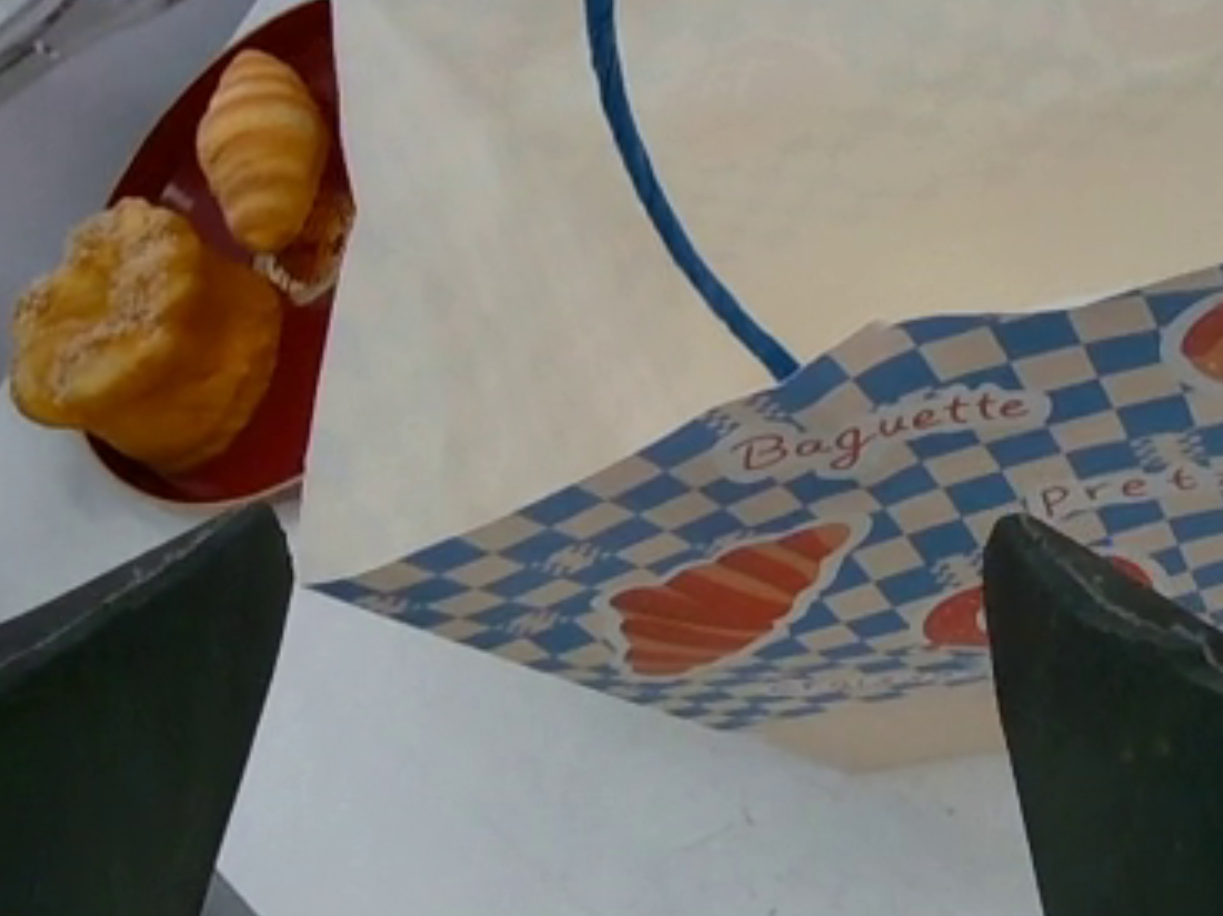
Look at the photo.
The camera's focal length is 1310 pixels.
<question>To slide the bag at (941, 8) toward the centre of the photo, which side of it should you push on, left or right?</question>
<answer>right</answer>
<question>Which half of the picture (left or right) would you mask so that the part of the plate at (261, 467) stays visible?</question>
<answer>right</answer>
